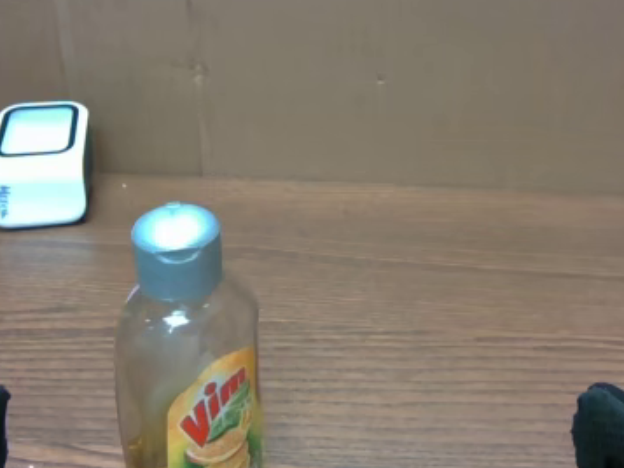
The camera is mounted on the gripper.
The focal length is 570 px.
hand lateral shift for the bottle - Left 1.7 inches.
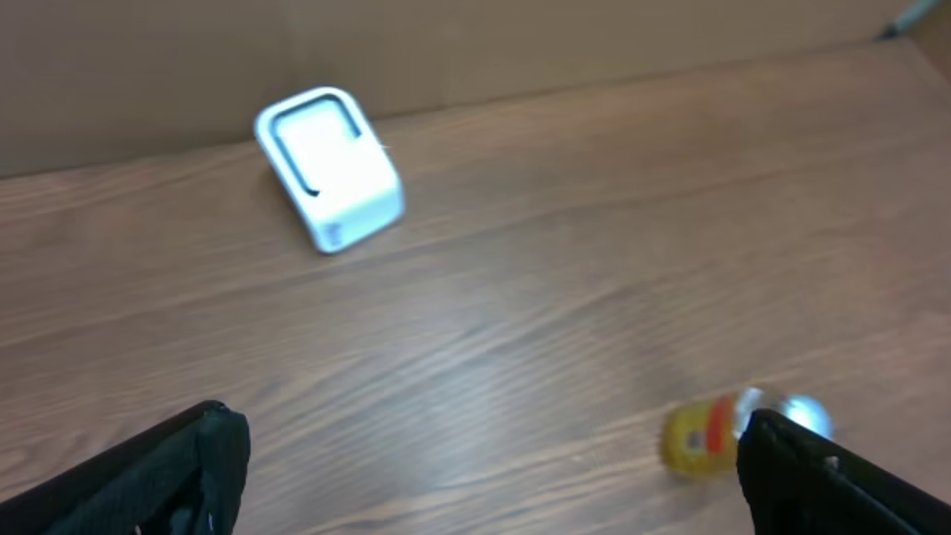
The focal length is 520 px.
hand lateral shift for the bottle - Right 6.6 inches.
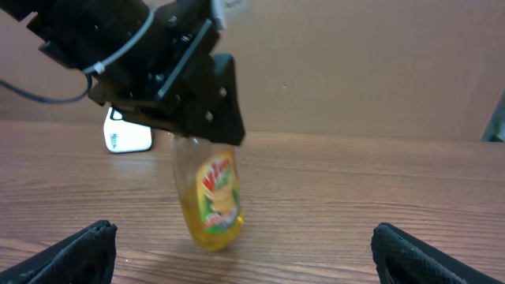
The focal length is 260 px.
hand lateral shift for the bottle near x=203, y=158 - Left 1.5 inches.
